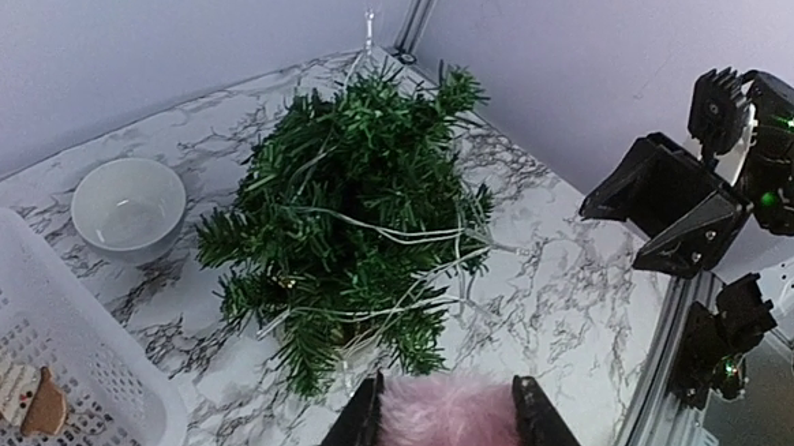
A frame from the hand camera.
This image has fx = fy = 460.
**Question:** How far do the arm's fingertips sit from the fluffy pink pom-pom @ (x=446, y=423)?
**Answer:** 1.7 cm

